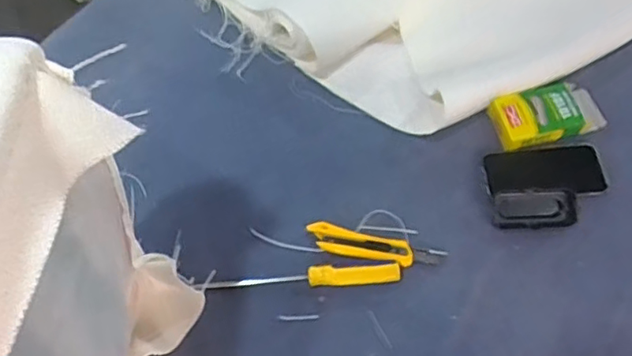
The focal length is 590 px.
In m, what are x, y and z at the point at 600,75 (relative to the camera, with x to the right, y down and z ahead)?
(0.487, -0.176, 0.992)

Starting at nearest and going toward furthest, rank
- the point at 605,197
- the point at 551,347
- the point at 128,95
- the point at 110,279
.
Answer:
the point at 110,279
the point at 551,347
the point at 605,197
the point at 128,95

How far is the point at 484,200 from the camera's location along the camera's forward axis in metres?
0.781

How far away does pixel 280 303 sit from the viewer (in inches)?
28.71

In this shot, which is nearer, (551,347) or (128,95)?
(551,347)

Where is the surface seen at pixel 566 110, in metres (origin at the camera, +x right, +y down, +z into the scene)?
(0.355, -0.095, 0.819)

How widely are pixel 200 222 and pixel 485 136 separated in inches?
16.64

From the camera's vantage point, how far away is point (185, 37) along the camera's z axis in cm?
95.8

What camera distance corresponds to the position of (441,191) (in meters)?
0.790

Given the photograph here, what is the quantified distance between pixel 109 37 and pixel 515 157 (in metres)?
0.661

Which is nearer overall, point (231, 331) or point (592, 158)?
point (231, 331)

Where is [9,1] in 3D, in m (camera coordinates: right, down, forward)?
(-1.128, -0.649, 2.198)

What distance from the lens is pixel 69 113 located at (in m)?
0.430

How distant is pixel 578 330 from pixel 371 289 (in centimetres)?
25.2

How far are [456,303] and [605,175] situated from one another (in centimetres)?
29.3

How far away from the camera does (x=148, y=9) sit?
99.0 cm

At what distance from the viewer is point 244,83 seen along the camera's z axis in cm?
90.4

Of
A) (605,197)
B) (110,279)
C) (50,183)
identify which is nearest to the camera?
(50,183)

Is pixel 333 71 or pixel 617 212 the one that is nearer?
pixel 617 212

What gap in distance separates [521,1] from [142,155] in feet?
2.037

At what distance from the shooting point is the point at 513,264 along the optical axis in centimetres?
73.7

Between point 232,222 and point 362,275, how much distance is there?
183mm

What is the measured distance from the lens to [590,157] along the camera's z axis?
0.798m
